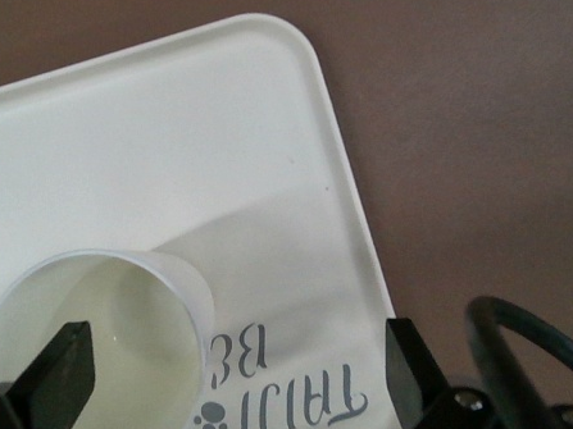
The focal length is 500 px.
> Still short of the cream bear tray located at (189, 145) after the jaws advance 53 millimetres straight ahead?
Yes.
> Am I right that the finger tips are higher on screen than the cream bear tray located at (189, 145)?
No.
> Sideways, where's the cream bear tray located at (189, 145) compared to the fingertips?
Left 3.0 centimetres.
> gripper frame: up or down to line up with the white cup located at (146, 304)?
Down.
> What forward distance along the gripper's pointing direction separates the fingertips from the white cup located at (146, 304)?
Around 7.8 centimetres.
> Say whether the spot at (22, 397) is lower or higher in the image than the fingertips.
Lower.
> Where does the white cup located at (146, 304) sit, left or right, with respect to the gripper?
Left.
